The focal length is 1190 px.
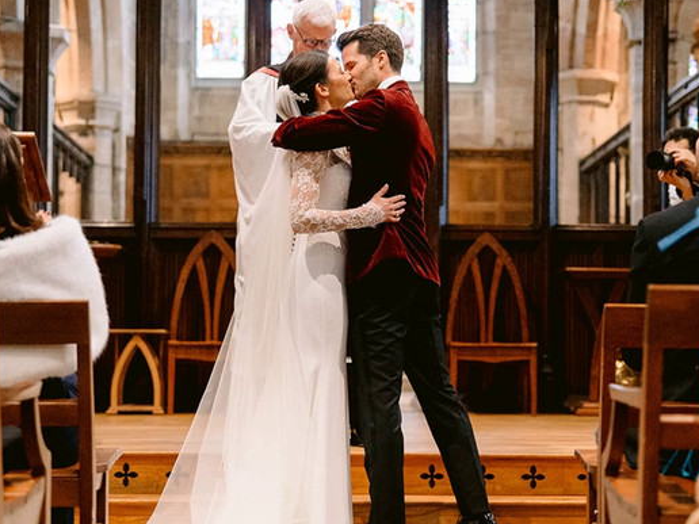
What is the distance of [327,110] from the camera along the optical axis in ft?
13.5

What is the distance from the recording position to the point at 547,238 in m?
6.87

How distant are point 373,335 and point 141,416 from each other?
113 inches

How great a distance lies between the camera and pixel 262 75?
14.9ft

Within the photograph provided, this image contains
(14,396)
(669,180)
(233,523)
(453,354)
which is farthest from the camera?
(453,354)

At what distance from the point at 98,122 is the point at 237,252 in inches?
323

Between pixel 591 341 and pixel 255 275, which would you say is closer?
pixel 255 275

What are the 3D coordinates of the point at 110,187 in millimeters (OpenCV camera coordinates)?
(-2427, -757, 12140)

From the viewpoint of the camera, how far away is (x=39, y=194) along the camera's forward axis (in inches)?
160

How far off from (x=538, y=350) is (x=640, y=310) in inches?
160

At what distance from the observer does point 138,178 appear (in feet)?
22.9

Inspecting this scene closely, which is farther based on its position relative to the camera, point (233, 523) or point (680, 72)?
point (680, 72)

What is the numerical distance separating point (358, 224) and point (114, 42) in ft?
30.3

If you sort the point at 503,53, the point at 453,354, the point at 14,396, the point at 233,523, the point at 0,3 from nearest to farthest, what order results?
the point at 14,396
the point at 233,523
the point at 453,354
the point at 0,3
the point at 503,53

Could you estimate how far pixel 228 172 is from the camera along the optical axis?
1110 cm

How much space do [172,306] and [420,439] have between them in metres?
2.26

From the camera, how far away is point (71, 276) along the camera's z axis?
2809 mm

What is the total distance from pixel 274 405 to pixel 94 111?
8.84 m

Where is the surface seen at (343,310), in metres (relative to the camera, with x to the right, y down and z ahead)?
(-0.02, 0.16, 3.90)

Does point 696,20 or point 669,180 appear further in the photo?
point 696,20

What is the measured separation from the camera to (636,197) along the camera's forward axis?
27.7ft

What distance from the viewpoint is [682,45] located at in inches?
391

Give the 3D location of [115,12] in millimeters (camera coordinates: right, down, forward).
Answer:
(-2406, -2568, 12317)
